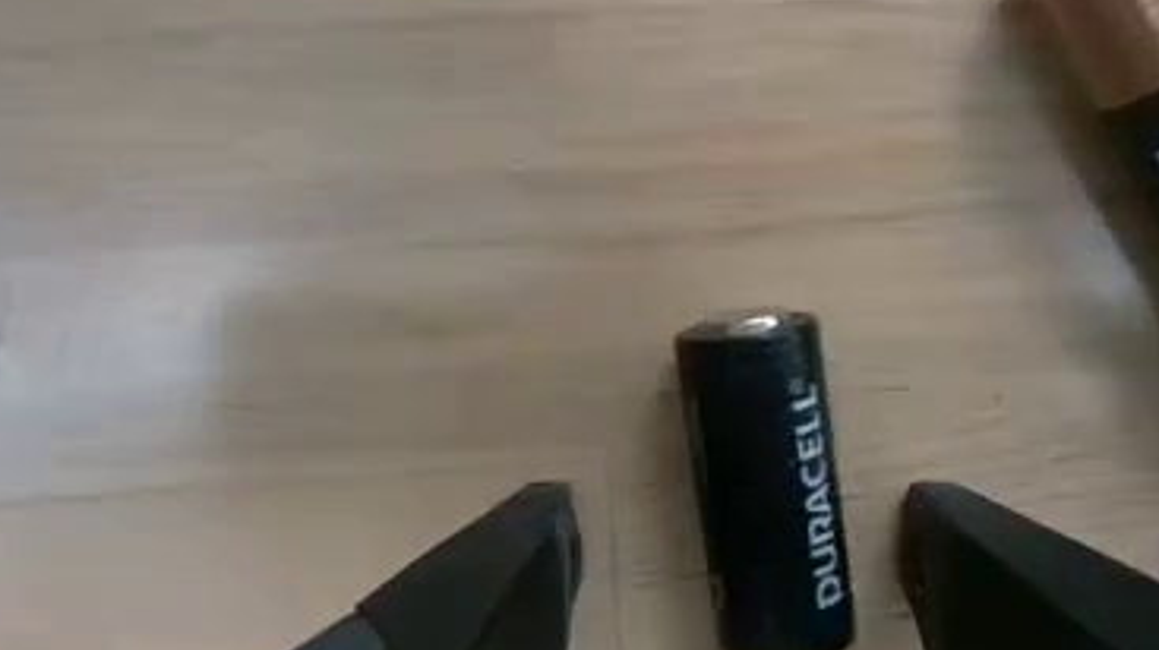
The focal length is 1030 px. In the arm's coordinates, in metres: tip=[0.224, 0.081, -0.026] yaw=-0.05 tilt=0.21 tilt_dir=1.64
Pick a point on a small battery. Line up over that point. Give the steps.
Small battery: pixel (753, 361)
Where the gripper would land: (759, 531)
Gap right in the picture ~ -0.002 m
Gap up in the picture ~ 0.021 m
Picture right, in the arm's axes = (cos(yaw), sin(yaw)) = (cos(-0.05), sin(-0.05)) = (0.999, -0.050)
Picture up, in the arm's axes = (-sin(yaw), cos(yaw)) = (0.050, 0.999)
Move = gap right * picture right + gap up * picture up = -0.002 * (0.999, -0.050) + 0.021 * (0.050, 0.999) = (-0.001, 0.021) m
Target = tip + move = (0.224, 0.081) + (-0.001, 0.021) = (0.223, 0.102) m
Distance to move = sqrt((-0.001)**2 + 0.021**2) = 0.021 m
Lined up before the move (within 0.02 m)? 0.021 >= 0.02, so no
